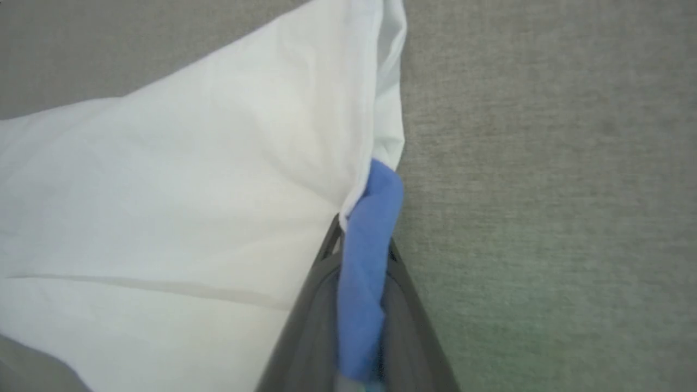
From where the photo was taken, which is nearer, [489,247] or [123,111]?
[489,247]

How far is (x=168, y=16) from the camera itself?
0.14m

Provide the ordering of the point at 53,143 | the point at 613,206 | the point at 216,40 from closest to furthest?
the point at 613,206, the point at 216,40, the point at 53,143

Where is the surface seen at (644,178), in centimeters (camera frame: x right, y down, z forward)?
(8.2, -0.5, 7.0)

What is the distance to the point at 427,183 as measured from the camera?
0.293 ft

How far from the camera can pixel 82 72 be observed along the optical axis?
16.4cm

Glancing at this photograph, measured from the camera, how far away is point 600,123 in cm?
7.4

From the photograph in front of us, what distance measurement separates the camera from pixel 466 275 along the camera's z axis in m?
0.09

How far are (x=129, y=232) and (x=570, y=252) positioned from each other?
19.3 centimetres

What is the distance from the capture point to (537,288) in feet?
0.26

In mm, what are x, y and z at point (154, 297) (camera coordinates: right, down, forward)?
(-97, 52, 132)

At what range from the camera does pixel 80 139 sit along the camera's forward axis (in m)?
0.15

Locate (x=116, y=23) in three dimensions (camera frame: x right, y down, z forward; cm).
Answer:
(-14.2, -10.5, 15.5)

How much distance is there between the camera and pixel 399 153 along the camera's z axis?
0.09 metres

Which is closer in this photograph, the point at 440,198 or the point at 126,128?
the point at 440,198

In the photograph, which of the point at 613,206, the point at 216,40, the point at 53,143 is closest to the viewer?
the point at 613,206

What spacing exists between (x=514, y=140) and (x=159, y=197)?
157 mm

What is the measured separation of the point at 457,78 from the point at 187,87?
0.393 feet

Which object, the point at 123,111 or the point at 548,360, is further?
the point at 123,111

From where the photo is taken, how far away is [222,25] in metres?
0.12

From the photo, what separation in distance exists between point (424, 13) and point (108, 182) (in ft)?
0.59

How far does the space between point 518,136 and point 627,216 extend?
37 millimetres
